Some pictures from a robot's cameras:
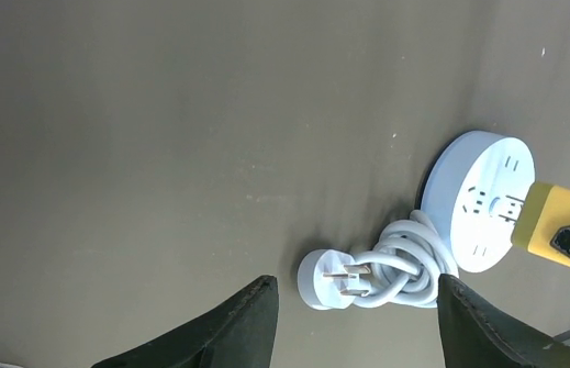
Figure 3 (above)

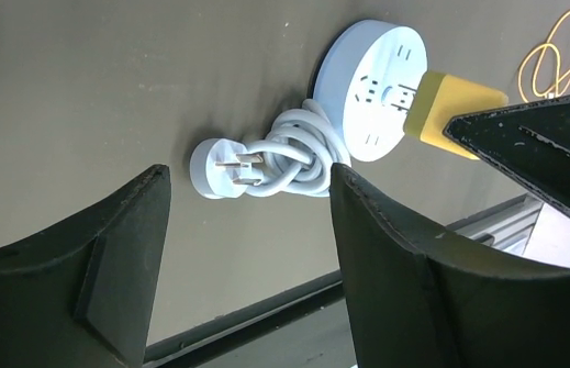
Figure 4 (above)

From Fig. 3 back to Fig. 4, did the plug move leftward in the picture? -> yes
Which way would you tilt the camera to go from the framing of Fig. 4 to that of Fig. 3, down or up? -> up
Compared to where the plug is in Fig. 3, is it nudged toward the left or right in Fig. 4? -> left
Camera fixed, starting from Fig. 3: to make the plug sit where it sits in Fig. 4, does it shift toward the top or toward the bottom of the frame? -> toward the top
